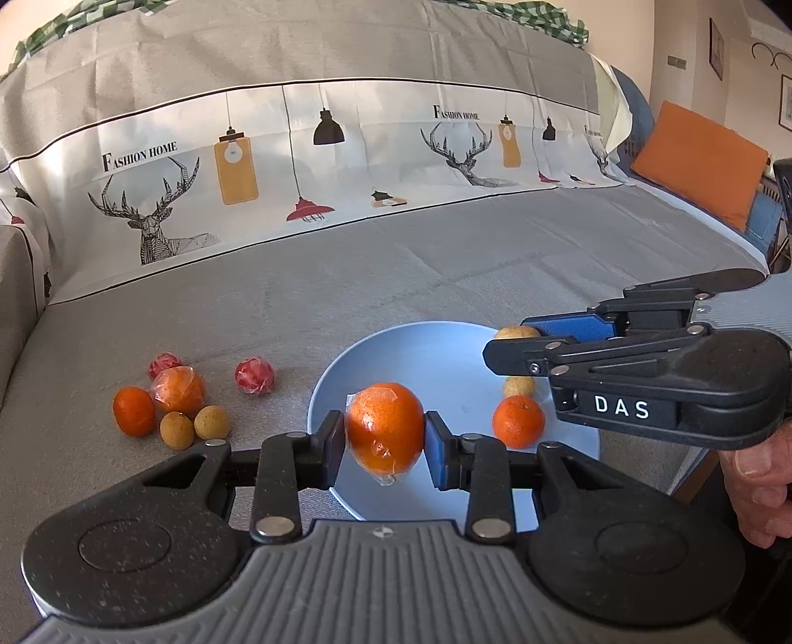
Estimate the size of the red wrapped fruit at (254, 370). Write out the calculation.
Physical size ~ 2.9 cm
Opposite edges: (254, 356), (254, 395)
Apparent size = 395 - 356 = 39 px
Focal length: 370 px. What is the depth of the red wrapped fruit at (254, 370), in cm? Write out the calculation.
Depth = focal length * physical size / apparent size = 370 * 2.9 / 39 = 27.5 cm
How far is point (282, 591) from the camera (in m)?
0.045
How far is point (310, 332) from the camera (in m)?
0.340
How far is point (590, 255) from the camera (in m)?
0.492
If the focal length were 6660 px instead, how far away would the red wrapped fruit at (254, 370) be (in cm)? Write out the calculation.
Depth = focal length * physical size / apparent size = 6660 * 2.9 / 39 = 495.2 cm
